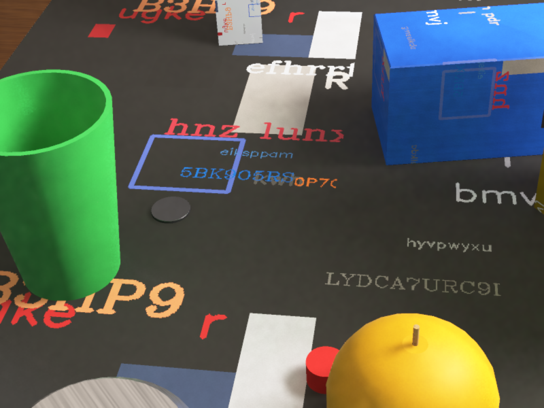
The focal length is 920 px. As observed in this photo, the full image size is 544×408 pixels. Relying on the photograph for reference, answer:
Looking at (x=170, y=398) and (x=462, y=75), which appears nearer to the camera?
(x=170, y=398)

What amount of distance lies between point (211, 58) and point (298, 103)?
0.318 ft

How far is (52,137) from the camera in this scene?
0.51 metres

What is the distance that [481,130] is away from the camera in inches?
22.62

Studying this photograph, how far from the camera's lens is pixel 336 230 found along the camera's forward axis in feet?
1.77

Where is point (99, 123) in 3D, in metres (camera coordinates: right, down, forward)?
(-0.084, -0.039, 0.447)

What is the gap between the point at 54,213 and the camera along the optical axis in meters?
0.46

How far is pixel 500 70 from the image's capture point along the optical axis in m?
0.55

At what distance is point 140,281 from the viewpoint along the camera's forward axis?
51.4cm

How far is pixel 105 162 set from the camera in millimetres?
465

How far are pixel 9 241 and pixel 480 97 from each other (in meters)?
0.29

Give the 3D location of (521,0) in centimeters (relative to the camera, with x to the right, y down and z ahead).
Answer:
(20.7, -16.9, 75.9)

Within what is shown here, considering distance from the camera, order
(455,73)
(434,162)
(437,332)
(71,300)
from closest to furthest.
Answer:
(437,332) → (71,300) → (455,73) → (434,162)

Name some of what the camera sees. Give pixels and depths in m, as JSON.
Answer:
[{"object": "cup", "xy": [58, 182], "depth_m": 0.446}, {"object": "coin", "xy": [171, 209], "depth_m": 0.560}]

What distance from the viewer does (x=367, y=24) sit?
0.74 meters

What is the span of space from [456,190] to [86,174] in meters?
0.23

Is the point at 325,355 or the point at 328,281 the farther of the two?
the point at 328,281

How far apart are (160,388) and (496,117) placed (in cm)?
34.2
